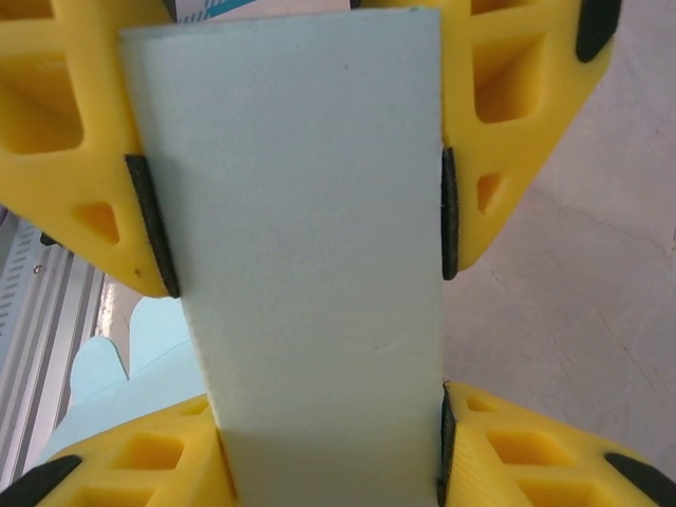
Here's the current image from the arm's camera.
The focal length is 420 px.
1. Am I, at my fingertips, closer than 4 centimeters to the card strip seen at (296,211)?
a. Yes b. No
b.
